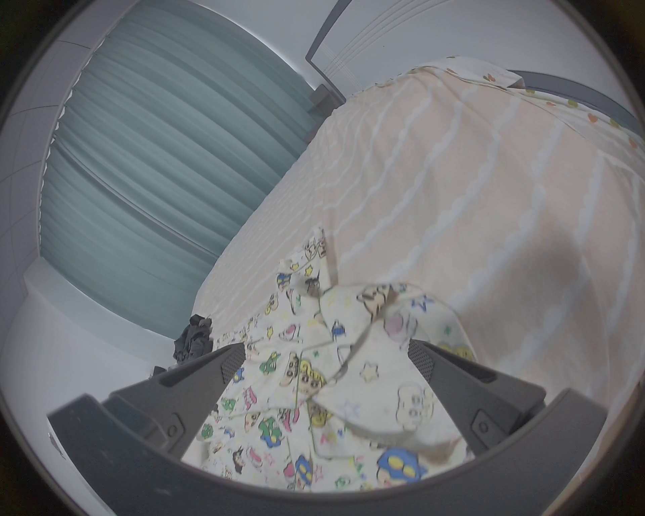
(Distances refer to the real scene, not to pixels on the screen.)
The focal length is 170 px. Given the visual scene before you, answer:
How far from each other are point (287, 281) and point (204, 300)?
985mm

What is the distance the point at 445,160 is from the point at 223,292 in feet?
2.83

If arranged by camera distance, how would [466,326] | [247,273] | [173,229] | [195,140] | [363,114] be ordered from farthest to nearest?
[173,229] → [195,140] → [247,273] → [363,114] → [466,326]

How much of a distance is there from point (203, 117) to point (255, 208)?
34.11 inches

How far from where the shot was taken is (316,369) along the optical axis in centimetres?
18.3

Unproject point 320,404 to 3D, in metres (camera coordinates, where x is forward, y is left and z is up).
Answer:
(0.169, 0.002, -0.174)

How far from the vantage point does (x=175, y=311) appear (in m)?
1.70

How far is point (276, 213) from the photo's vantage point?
0.70m

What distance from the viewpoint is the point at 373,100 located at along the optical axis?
0.34 m

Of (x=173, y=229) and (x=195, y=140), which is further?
(x=173, y=229)

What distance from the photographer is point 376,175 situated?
29.8 cm

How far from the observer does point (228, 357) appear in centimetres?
7.5

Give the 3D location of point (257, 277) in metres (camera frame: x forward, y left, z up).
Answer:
(0.502, 0.192, -0.058)

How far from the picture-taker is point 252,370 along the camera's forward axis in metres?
0.28

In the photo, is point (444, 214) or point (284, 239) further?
point (284, 239)

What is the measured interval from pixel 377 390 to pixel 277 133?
1601 millimetres

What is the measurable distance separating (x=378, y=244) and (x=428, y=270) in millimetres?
88

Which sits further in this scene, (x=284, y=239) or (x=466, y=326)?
(x=284, y=239)

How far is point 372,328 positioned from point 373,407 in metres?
0.09

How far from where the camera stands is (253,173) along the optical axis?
4.242ft

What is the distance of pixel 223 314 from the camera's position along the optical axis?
578 mm

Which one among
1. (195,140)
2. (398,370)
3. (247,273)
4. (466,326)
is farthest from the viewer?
(195,140)

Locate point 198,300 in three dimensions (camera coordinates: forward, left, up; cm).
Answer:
(117.1, 97.4, -33.5)
